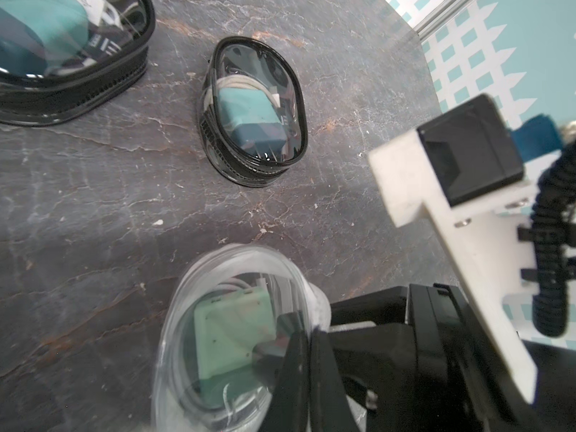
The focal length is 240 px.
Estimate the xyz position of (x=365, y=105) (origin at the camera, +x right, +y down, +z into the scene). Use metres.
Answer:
(0.116, -0.152, 0.344)

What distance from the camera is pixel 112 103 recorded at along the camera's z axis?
0.157 m

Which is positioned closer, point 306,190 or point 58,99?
point 58,99

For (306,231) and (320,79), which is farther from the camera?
(320,79)

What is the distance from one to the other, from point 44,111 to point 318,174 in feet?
0.640

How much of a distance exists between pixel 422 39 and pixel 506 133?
76.9 centimetres

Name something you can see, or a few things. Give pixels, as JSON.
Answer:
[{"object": "white-rimmed pouch", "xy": [227, 269]}]

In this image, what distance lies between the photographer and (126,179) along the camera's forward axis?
15.1 centimetres

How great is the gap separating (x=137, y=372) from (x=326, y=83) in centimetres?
31.3

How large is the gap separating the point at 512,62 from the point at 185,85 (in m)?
0.683

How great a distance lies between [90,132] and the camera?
0.481 ft

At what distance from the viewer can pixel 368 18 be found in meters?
0.432

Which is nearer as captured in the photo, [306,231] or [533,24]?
[306,231]

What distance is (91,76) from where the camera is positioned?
0.417 ft

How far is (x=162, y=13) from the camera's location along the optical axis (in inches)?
7.51

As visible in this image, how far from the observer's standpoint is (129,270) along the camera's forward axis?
0.141 metres

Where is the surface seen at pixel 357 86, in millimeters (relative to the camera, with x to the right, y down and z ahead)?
(104, -179, 344)

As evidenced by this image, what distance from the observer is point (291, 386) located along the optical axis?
68 mm
